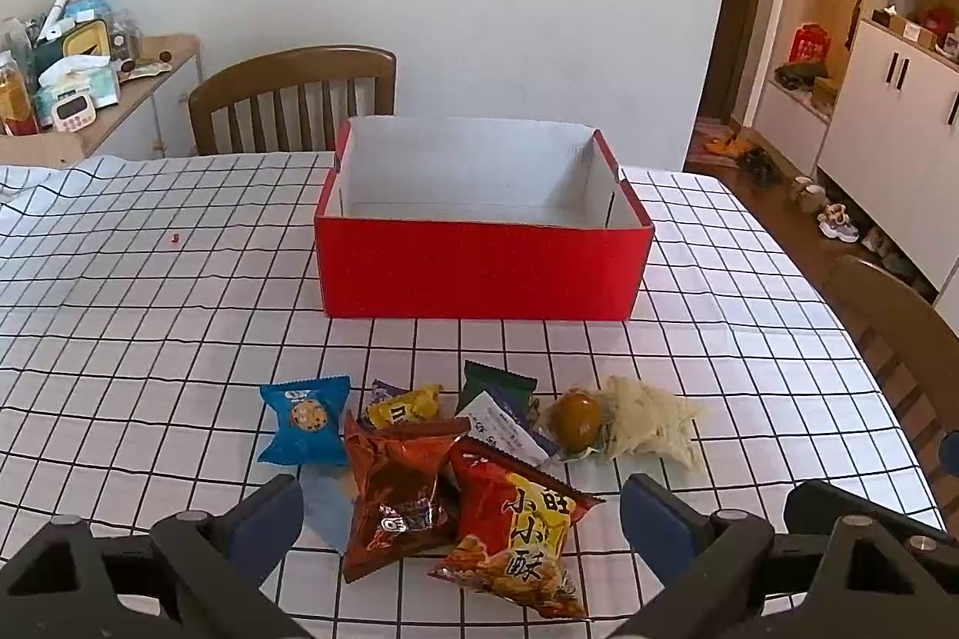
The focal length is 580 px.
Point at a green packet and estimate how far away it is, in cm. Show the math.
Position in the image: (517, 389)
Opposite edges: (463, 385), (531, 395)
Apparent size = √((531 - 463)² + (395 - 385)²) = 69 px
Physical size ≈ 4.9 cm
Distance = focal length · physical size / apparent size = 580 · 4.9 / 69 = 41.2 cm
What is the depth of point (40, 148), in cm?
67.8
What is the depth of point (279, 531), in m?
0.116
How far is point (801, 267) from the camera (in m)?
2.026
